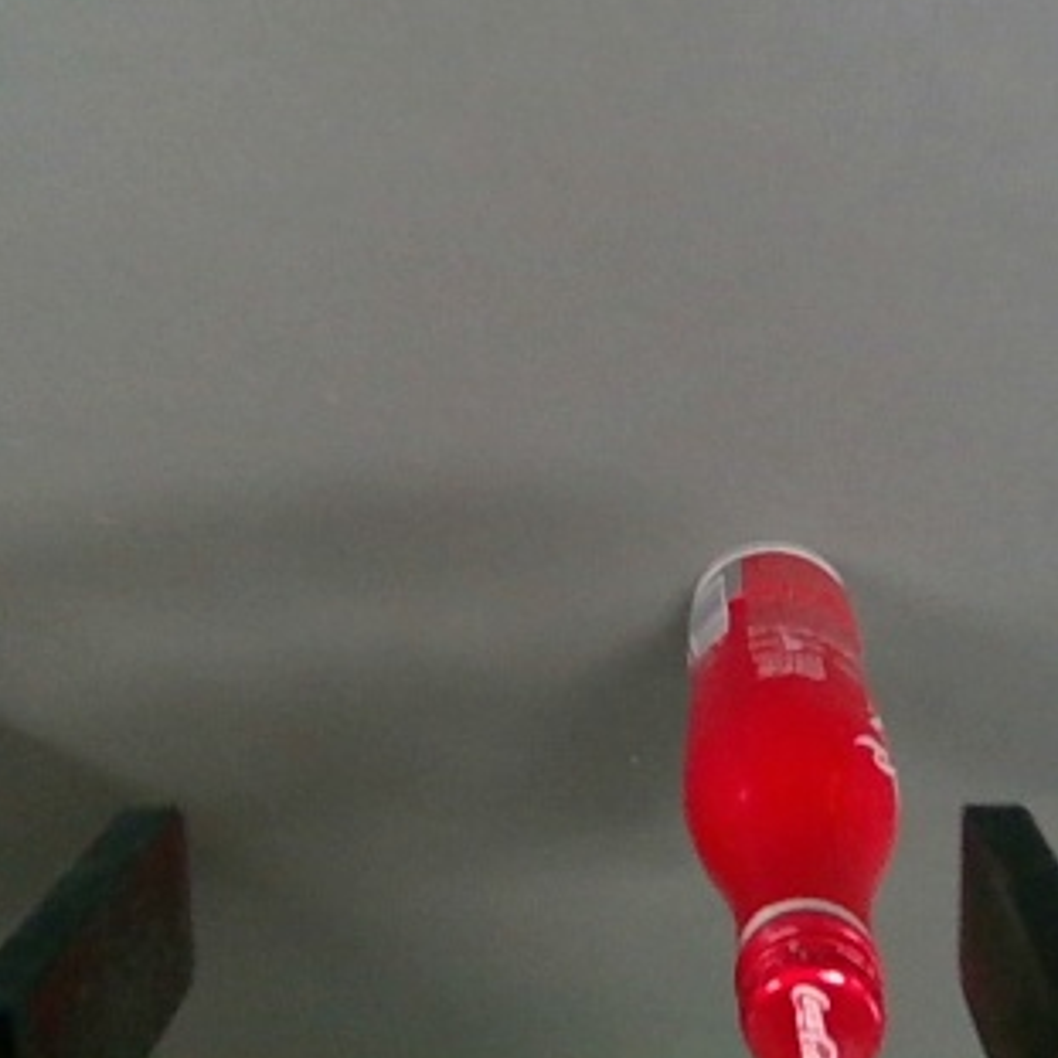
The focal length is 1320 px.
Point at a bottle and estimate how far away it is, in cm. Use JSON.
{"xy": [790, 790], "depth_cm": 26.9}
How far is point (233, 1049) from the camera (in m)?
0.455
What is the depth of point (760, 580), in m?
0.373
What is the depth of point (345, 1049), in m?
0.454
